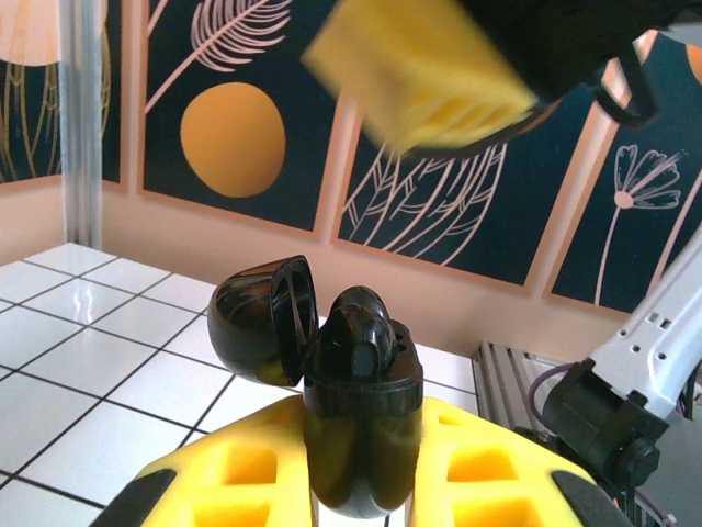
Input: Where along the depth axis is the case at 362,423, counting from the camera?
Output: 0.064 m
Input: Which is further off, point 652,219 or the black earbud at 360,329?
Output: Point 652,219
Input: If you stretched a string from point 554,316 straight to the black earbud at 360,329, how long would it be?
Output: 0.712 m
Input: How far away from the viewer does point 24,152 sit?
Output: 0.637 m
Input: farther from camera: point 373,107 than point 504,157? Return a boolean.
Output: False
